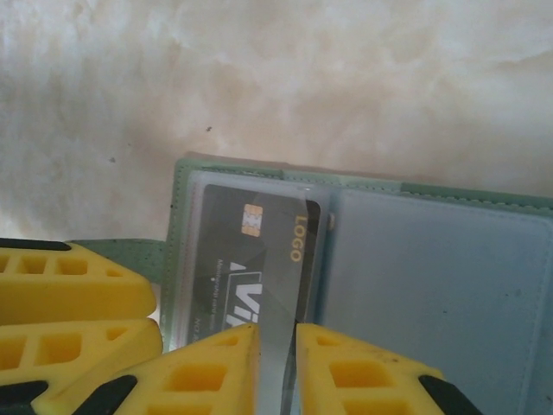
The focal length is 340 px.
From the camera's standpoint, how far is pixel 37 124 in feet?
0.826

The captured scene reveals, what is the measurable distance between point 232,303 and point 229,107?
0.266 ft

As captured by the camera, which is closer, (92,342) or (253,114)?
(92,342)

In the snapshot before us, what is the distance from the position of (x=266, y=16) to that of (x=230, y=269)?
0.332ft

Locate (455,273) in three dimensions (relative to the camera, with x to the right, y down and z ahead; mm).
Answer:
(47, 16, 89)

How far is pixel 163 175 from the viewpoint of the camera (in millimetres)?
170

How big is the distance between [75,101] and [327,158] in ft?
0.614

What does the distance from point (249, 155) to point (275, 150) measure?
1.3cm

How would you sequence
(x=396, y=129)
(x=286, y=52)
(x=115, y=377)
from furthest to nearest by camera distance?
(x=286, y=52) → (x=396, y=129) → (x=115, y=377)

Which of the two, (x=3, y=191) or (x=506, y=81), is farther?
(x=3, y=191)

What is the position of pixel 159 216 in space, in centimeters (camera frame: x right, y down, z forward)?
(-5.9, 0.3, 17.1)

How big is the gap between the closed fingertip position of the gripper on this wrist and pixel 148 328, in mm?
43

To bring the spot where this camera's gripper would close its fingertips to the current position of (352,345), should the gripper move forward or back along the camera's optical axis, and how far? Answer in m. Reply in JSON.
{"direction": "back", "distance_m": 0.018}

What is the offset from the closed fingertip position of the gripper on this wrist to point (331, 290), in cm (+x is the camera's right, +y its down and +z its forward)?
(1.7, -1.0, 1.6)

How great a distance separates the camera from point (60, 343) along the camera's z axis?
0.094m

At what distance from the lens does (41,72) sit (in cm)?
24.7

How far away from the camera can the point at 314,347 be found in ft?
0.244

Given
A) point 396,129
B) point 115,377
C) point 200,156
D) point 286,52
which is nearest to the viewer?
point 115,377

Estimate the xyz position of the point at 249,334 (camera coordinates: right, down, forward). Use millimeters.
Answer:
(-7, 30, 81)

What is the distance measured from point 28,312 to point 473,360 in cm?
13.5

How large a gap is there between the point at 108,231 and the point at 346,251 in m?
0.150

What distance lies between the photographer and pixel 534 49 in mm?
87

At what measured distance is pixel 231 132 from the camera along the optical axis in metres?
0.145

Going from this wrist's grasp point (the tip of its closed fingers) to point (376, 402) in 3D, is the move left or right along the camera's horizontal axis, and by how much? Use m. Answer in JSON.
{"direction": "right", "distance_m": 0.016}

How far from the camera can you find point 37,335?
0.091m

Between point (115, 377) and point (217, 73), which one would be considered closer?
point (115, 377)

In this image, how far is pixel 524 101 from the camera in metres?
0.088
